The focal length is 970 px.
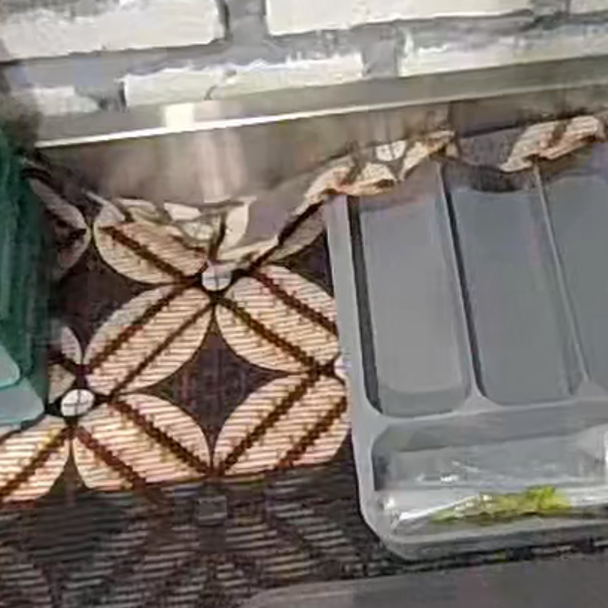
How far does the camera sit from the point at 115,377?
754 millimetres

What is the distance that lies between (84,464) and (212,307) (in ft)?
0.519

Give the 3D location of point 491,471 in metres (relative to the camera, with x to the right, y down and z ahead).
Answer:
(0.133, 0.119, 0.674)

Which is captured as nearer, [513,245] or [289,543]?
[289,543]

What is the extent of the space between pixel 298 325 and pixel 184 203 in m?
0.159

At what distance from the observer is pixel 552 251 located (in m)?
0.748

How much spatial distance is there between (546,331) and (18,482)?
0.405 metres

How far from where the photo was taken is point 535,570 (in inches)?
24.77

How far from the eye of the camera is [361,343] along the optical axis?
702mm

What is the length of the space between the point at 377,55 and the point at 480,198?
0.141 m

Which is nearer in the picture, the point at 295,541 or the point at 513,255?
the point at 295,541

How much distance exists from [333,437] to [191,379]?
0.122 m

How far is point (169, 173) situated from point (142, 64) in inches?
3.92

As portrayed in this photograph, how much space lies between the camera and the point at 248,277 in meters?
0.796

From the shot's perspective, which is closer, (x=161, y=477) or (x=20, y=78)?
(x=161, y=477)

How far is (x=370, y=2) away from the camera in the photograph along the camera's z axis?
733 mm

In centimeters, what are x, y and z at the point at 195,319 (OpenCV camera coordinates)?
(-8.5, 1.3, 77.5)

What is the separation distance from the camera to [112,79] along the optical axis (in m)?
0.776

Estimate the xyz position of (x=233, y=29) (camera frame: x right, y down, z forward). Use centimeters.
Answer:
(-5.2, -20.5, 75.4)

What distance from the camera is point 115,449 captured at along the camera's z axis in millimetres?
718

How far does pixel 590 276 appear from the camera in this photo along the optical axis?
0.738 metres
